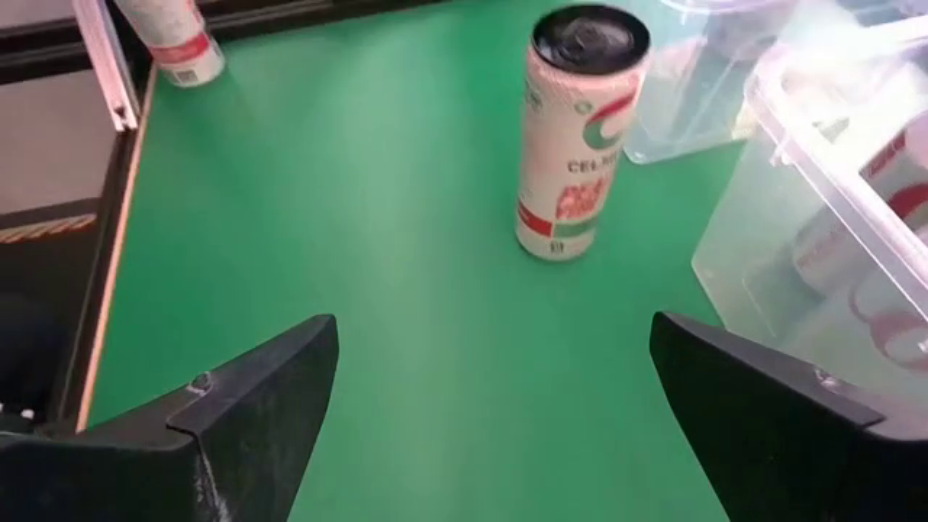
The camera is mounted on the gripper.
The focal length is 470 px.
How far vertically does the bins @ column 690, row 94 sit from the gripper's forward line, in the gripper's own frame?
4.9 centimeters up
please estimate depth for the bins @ column 690, row 94
31.4 centimeters
how far is the bins @ column 690, row 94 off the gripper centerline, left or right?
14.5 centimeters right
